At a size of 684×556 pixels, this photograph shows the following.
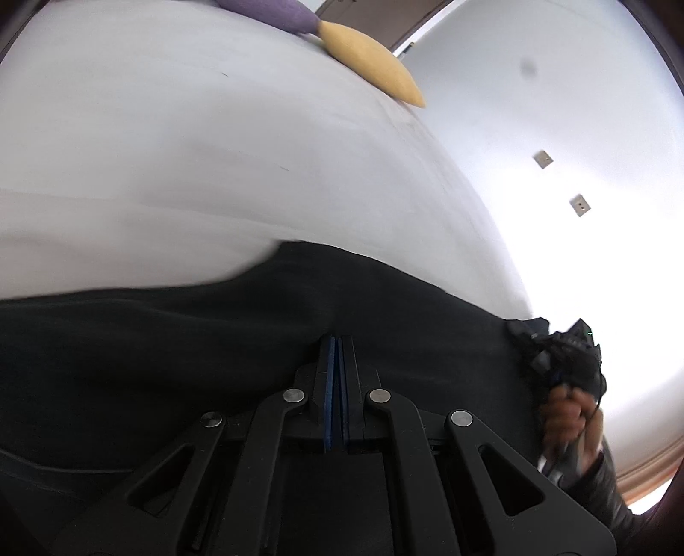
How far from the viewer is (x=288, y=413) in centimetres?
6.8

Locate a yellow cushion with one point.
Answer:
[367, 60]

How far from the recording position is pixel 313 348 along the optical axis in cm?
11.6

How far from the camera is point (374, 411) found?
0.071 metres

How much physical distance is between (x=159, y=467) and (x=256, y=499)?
0.093 feet

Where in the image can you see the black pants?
[171, 342]

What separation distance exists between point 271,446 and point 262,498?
0.017 m

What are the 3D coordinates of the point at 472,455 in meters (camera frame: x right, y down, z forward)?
(0.034, 0.044, 0.051)

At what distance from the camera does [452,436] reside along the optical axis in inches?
2.37

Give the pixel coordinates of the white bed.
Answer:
[213,149]

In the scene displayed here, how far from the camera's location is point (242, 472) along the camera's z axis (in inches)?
1.79

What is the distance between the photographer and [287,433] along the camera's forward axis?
0.064 meters

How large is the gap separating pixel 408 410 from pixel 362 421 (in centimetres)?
1.4

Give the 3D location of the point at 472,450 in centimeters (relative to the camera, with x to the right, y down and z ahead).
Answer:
(3.4, 4.3, 5.3)

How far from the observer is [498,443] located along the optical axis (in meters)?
0.054

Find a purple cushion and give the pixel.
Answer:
[264,13]

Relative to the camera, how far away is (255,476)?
0.045 metres
